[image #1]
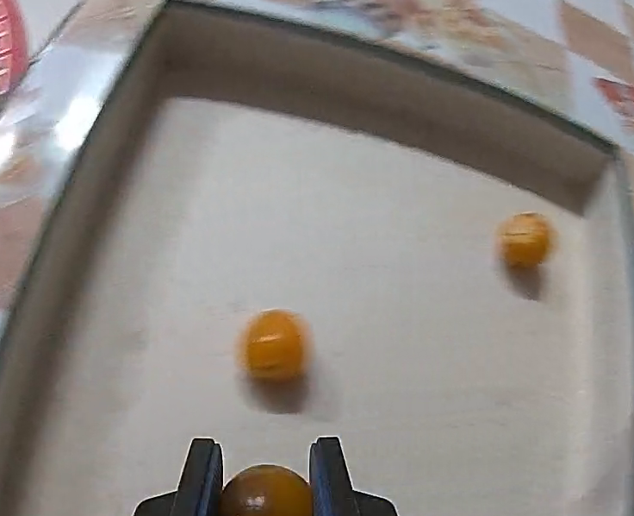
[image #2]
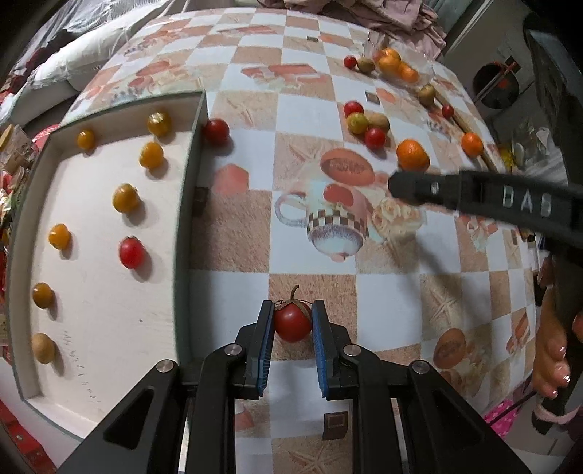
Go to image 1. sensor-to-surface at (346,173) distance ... 21.2 centimetres
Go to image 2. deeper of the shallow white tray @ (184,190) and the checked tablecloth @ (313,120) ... the checked tablecloth
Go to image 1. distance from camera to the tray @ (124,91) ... 17.7 centimetres
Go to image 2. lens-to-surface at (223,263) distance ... 15.3 centimetres
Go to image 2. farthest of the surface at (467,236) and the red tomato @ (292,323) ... the surface at (467,236)
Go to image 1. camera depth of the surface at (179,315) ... 17.2 centimetres
